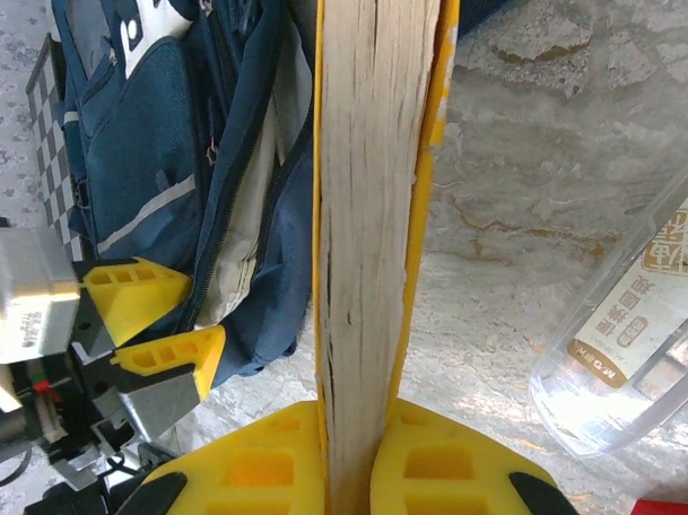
What's the distance between the surface at (87,15) and the surface at (521,190) (millimetres)? Answer in JSON. -> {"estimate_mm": 419}
Does the surface at (586,34) or the surface at (87,15) sit farther from the camera? Answer in JSON. -> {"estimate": "surface at (87,15)"}
I need to know which is nearer the camera, the surface at (380,252) or the surface at (521,190). Answer in JSON. -> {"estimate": "surface at (380,252)"}
what depth is the surface at (625,59) at
Answer in millimetres. Answer in JSON. -> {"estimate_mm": 159}
What's the as-the-crow-flies distance from the surface at (557,239) to the surface at (630,366) (millimetres)? Answer in JSON. -> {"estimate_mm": 56}
Where along the depth axis is the surface at (557,239), counting from the camera (millimetres)? Answer in JSON. -> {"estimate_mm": 185}
How far does the surface at (630,366) lie from the point of view of this shot (millimetres)? Answer in JSON. -> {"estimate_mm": 168}
